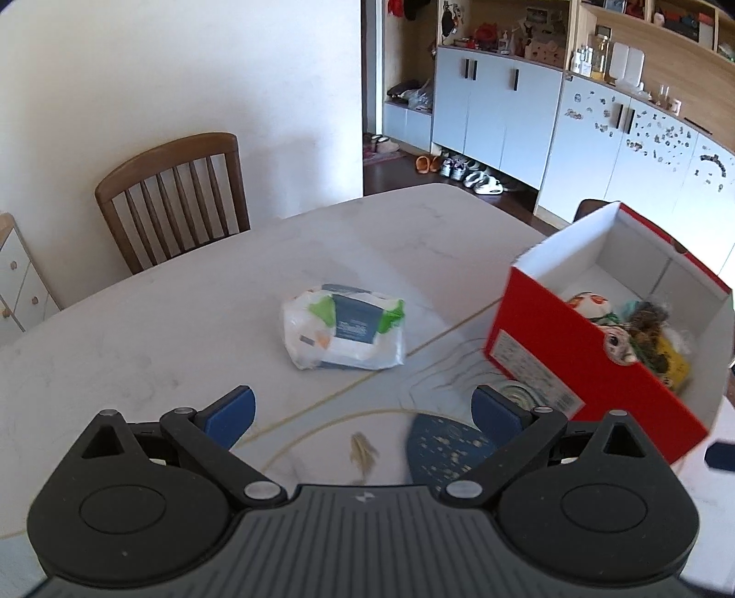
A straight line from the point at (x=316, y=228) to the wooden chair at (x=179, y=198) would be 696 mm long.
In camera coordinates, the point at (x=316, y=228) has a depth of 477 mm.
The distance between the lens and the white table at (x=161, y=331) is 339 mm.
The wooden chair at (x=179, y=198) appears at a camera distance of 910 mm.
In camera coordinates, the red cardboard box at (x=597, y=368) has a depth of 206 mm.
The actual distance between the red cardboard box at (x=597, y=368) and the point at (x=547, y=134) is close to 1995 mm.
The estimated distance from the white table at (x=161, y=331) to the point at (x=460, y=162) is 2449 mm.
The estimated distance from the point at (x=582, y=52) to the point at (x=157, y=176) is 2141 mm.
